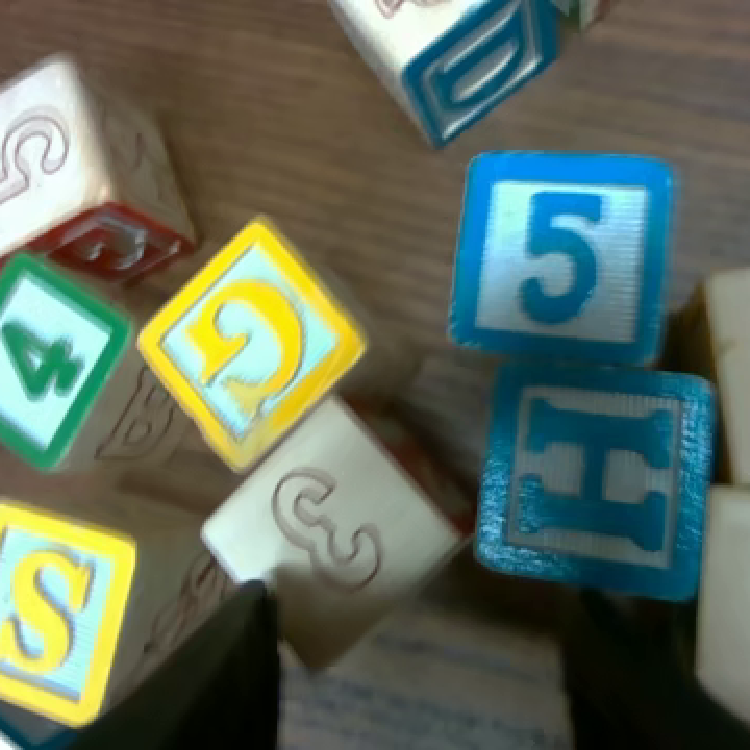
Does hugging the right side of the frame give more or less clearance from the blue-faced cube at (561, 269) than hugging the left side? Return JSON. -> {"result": "less"}
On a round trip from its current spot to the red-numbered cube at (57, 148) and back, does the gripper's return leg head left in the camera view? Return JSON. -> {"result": "no"}
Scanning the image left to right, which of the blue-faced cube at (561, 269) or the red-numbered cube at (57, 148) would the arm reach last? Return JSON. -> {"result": "the blue-faced cube"}
